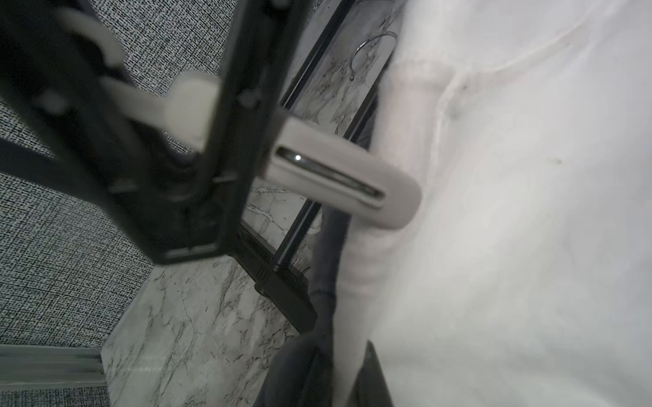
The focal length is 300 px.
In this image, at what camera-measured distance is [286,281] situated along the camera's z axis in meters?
0.31

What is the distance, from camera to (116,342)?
49.6 cm

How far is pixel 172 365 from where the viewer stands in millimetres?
407

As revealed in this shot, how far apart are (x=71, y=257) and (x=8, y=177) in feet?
0.47

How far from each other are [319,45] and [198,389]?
0.48 meters

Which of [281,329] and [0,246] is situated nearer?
[281,329]

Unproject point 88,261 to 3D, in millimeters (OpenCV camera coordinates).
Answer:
(-392, 88, 515)

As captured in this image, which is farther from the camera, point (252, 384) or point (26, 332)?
point (26, 332)

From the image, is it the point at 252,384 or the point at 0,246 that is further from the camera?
the point at 0,246

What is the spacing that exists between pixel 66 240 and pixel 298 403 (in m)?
0.58

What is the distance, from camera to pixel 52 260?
1.602ft

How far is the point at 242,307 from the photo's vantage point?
0.38 m

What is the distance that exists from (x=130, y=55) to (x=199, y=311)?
0.37 meters

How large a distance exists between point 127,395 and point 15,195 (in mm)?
302

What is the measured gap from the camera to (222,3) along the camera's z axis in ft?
1.61

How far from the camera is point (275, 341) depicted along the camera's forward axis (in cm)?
33.4

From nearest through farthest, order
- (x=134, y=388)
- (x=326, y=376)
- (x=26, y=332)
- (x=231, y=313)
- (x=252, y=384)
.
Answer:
(x=326, y=376) → (x=252, y=384) → (x=231, y=313) → (x=134, y=388) → (x=26, y=332)

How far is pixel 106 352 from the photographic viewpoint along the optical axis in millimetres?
501

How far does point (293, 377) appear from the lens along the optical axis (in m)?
0.09

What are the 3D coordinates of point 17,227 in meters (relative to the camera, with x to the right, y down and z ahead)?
(-0.442, 0.030, 0.447)

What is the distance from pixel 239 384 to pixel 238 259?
0.411 feet

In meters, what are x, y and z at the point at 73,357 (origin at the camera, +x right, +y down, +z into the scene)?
(-0.427, 0.242, 0.535)

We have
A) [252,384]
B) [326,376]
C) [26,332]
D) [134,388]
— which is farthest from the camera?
[26,332]
